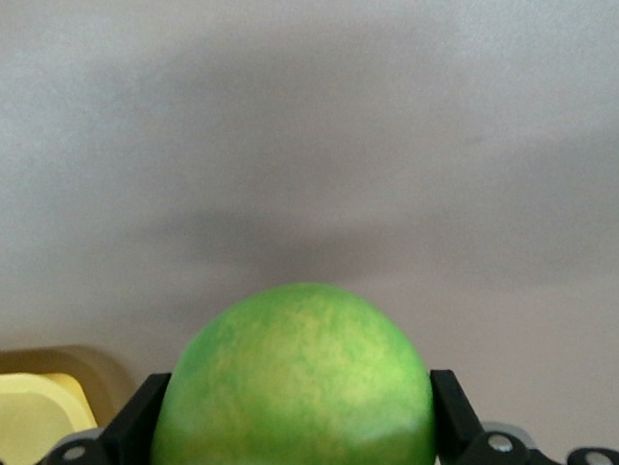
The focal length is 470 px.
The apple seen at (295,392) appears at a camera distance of 0.11 m.
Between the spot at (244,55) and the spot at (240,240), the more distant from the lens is the spot at (240,240).
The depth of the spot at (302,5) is 0.23 m.
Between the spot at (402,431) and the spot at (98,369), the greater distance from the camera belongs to the spot at (98,369).
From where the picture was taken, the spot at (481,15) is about 0.22 m away.
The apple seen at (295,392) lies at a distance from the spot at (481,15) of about 0.20 m.
